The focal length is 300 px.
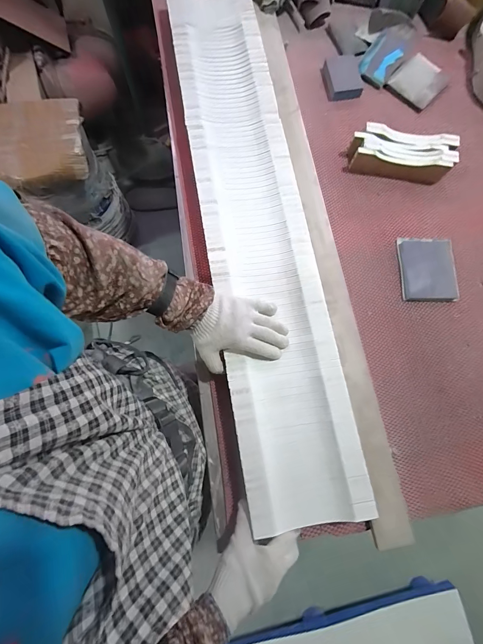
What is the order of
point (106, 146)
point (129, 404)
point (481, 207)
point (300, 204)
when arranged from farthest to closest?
point (106, 146), point (481, 207), point (300, 204), point (129, 404)

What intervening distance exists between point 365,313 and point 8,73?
1375 millimetres

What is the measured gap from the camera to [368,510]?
0.46 meters

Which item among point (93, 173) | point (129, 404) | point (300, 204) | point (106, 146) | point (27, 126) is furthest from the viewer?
point (106, 146)

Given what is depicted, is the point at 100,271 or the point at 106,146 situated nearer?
the point at 100,271

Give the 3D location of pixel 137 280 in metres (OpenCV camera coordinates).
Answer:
(-0.129, -0.052, 0.365)

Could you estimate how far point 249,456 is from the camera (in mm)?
477

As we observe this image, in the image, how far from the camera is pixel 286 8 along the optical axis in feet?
2.23

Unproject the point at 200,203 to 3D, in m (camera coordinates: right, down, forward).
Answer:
(-0.078, -0.224, 0.552)

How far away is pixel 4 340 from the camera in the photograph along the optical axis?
188 mm

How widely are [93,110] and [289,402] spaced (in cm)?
140.4

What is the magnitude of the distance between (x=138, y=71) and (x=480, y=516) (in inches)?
103.21

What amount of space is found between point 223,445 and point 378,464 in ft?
0.86

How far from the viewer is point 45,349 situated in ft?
0.73

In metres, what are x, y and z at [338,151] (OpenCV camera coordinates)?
(0.214, -0.375, 0.641)

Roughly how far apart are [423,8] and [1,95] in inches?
52.76

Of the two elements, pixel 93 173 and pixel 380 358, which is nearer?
pixel 380 358

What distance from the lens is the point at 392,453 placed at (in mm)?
523

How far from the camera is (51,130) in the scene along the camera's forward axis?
0.83 m

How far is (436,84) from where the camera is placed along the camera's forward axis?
64.9 cm

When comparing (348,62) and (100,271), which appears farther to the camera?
(348,62)

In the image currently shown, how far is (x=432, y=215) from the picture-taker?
613 mm

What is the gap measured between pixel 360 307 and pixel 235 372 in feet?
0.94
